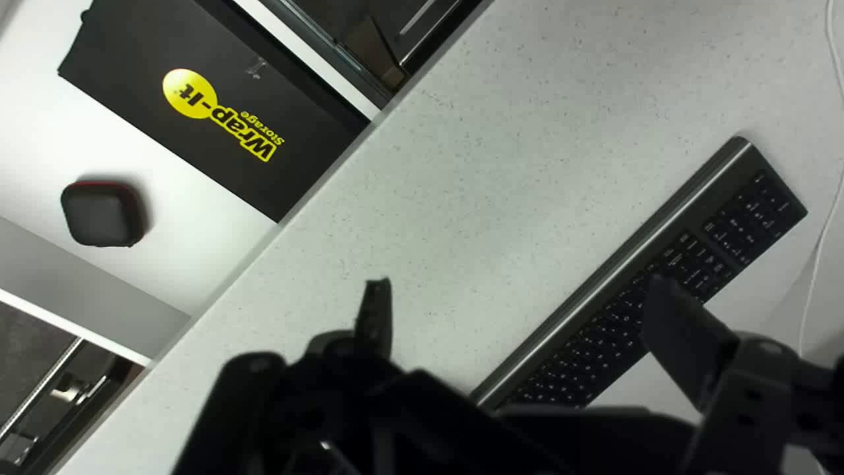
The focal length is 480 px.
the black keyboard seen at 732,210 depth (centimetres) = 49
